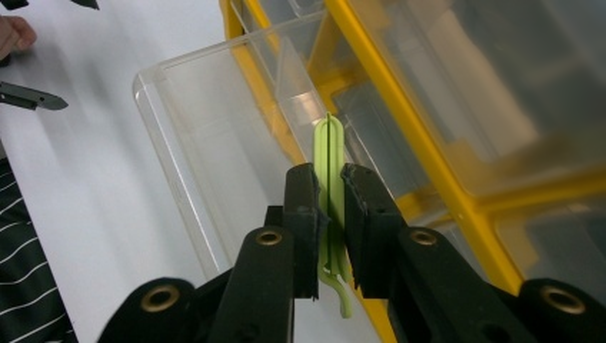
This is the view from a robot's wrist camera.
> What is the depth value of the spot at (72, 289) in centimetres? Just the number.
28.3
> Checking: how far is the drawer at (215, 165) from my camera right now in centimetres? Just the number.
33.5
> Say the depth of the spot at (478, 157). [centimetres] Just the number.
11.9
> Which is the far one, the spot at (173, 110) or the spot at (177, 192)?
spot at (173, 110)
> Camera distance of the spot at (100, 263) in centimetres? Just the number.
29.2
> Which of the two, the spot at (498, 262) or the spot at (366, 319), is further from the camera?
spot at (366, 319)
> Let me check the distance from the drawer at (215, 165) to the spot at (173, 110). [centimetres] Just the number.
17.6
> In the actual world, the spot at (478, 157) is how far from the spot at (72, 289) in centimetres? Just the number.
34.3
